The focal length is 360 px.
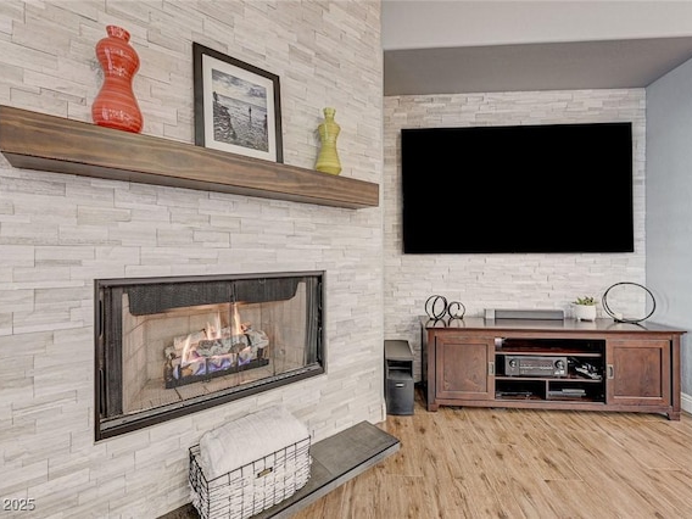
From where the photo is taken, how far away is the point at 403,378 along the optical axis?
2528 millimetres

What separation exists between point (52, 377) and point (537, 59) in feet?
10.6

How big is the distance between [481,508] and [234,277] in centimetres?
149

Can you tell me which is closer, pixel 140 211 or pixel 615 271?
pixel 140 211

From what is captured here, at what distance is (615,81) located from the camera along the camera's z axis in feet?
9.22

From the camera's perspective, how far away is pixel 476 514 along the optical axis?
1.53 metres

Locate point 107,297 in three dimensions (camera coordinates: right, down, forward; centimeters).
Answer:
(-87, 14, 137)

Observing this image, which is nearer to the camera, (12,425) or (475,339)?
(12,425)

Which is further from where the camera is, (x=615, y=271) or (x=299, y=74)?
(x=615, y=271)

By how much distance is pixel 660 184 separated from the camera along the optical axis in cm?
276

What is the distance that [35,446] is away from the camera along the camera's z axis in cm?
120

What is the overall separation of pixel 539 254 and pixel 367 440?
2039 millimetres

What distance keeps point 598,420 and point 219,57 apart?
3085 millimetres

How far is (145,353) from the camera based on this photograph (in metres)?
1.52

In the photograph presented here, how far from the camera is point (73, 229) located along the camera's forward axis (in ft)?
4.18

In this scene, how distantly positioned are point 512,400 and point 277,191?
2.16m

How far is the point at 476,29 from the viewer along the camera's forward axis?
2413mm

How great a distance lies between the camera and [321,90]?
2044 mm

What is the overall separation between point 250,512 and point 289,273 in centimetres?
103

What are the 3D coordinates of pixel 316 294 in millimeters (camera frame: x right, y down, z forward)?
(-166, 196, 2056)

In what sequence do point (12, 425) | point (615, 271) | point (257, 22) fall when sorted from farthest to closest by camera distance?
point (615, 271)
point (257, 22)
point (12, 425)

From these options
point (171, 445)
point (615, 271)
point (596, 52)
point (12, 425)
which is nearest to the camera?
point (12, 425)

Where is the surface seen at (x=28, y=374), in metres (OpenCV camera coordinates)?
(-1.01, 0.37, 1.20)
